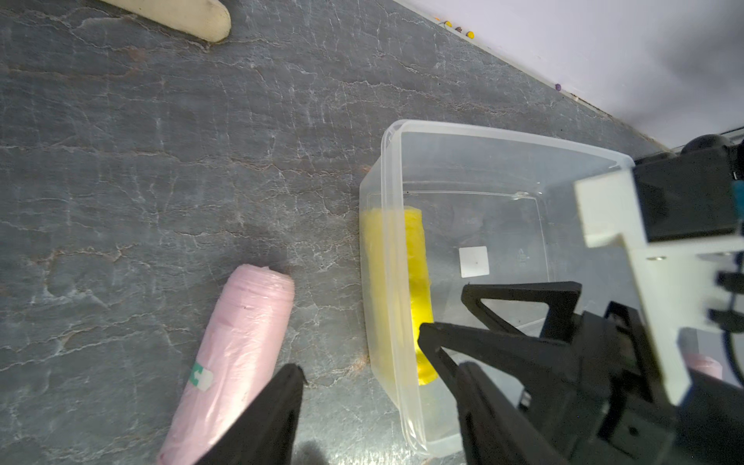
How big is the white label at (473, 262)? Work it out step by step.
True size ≈ 3.1 cm
Opposite edges: (472, 247), (475, 276)
Size in pixels = √((475 − 472)² + (276 − 247)²) = 29 px
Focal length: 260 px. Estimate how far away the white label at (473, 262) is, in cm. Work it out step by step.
Distance from the camera = focal length × true size ÷ size in pixels = 260 × 3.1 ÷ 29 = 27.8 cm
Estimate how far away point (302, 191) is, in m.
0.229
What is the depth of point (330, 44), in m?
0.258
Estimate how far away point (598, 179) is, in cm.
11.5
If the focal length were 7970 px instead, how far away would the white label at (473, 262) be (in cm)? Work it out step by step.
Distance from the camera = focal length × true size ÷ size in pixels = 7970 × 3.1 ÷ 29 = 852.0 cm
